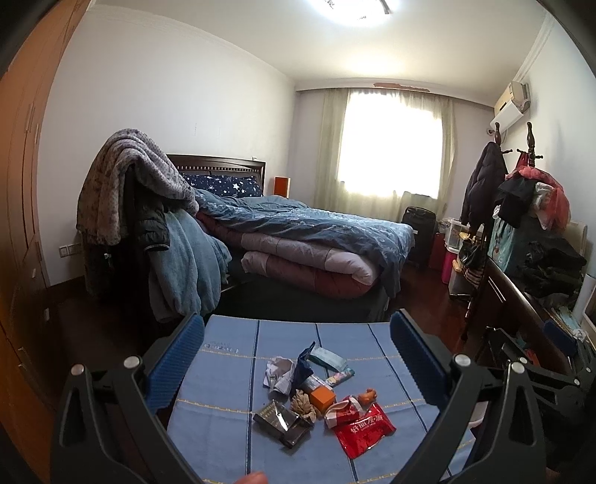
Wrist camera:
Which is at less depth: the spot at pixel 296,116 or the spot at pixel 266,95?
The spot at pixel 266,95.

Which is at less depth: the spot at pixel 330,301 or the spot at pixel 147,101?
The spot at pixel 330,301.

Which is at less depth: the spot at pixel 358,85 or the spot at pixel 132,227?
The spot at pixel 132,227.

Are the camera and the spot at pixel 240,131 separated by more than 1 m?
Yes.

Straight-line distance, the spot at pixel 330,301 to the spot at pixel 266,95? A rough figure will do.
Approximately 3.1 m.

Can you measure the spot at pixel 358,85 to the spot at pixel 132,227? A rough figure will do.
Approximately 3.5 m.

